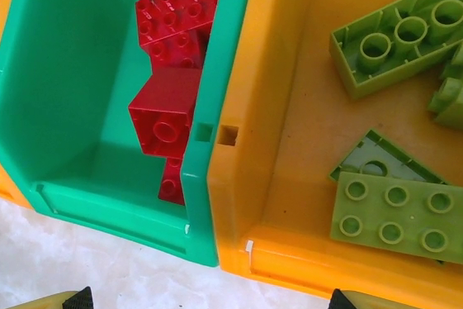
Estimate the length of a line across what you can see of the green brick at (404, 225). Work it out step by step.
Real span ≈ 3.1 cm
Endpoints: (400, 252), (411, 181)
Apparent span = √((411 - 400)² + (252 - 181)²) = 72 px
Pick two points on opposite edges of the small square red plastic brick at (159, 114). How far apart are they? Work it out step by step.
Real span ≈ 4.7 cm
Endpoints: (152, 154), (169, 67)
Apparent span = √((169 - 152)² + (154 - 67)²) = 89 px
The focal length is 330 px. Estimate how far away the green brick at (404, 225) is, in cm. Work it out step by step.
Depth = focal length × real span / apparent span = 330 × 3.1 / 72 = 14.2 cm
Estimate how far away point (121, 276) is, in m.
0.21
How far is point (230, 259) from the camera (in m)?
0.15
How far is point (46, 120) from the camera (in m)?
0.18
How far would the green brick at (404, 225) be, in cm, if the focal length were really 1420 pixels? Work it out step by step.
Depth = focal length × real span / apparent span = 1420 × 3.1 / 72 = 61.1 cm
